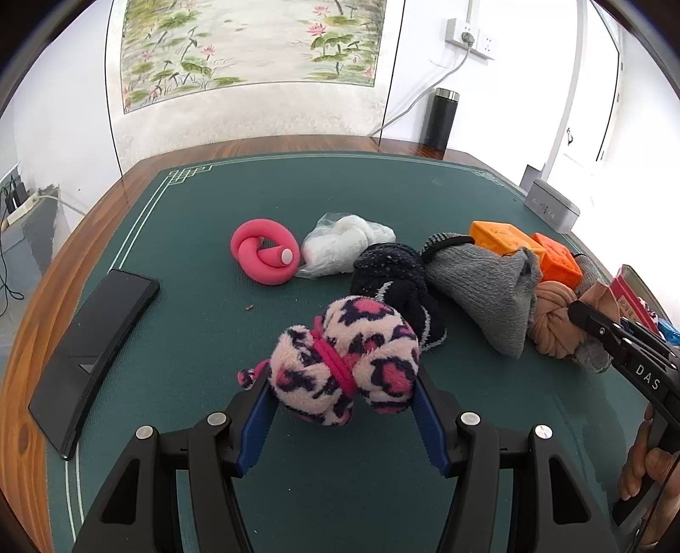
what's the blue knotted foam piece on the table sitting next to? The knotted foam piece is pink, not blue, and it's next to a white bundle in clear plastic.
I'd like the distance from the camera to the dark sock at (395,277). 0.161 m
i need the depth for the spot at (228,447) 0.063 m
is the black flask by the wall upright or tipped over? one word Upright
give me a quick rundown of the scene A gripper is at a fuzzy leopard-print bundle over a dark green tabletop with a wooden rim. Behind it are a pink knotted piece, a white bundle in plastic, several bunched socks and some orange blocks, with a black slab-like device on the left. A hand holds another black device marked DAS on the right, and there's a lotus painting on the wall at the back.
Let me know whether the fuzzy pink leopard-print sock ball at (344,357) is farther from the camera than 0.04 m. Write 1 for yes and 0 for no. 1
